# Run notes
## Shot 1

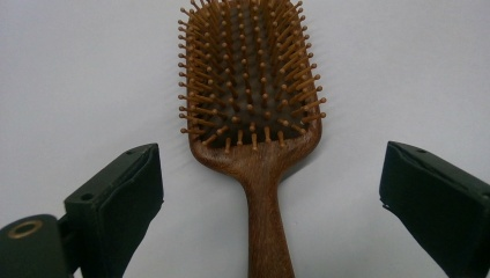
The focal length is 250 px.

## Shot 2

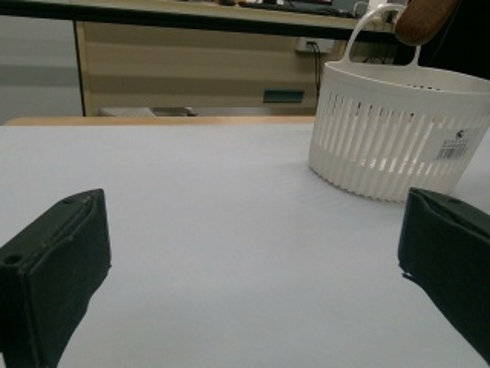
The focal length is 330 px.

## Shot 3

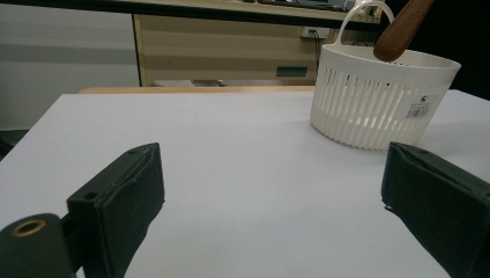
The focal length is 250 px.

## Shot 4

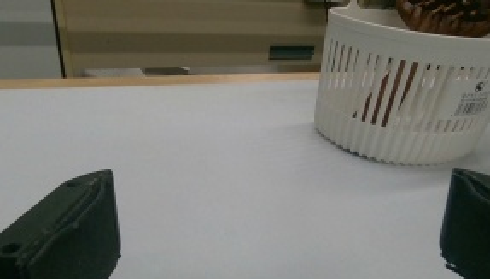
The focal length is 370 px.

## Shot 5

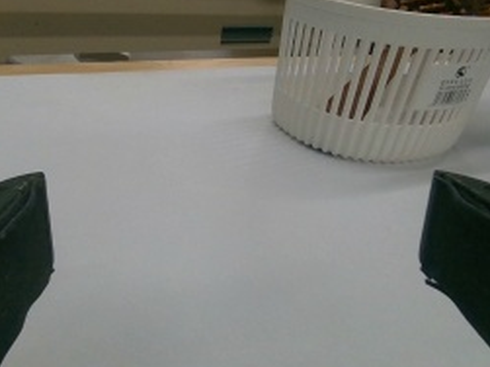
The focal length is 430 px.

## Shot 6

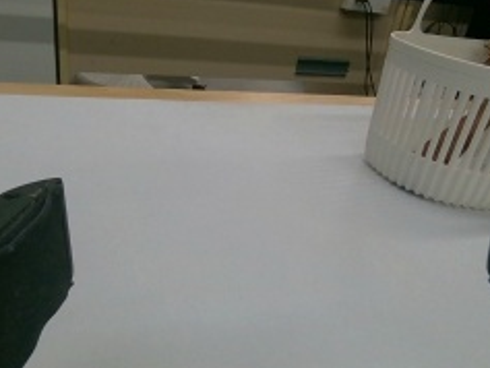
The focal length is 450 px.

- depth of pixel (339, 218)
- around 29.3 centimeters
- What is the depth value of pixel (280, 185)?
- around 32.0 centimeters
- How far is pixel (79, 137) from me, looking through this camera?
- around 33.8 centimeters
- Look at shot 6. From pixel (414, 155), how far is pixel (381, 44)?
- around 148.8 centimeters
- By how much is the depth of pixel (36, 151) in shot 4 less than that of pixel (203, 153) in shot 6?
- 7.8 centimeters
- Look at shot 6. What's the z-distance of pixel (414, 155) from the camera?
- around 32.2 centimeters
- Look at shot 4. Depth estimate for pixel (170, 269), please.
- around 17.8 centimeters
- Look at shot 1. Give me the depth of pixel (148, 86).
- around 19.0 centimeters
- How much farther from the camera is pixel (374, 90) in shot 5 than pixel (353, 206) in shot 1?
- 13.1 centimeters
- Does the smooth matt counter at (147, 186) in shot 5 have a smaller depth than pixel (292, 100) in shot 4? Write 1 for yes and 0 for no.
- 1
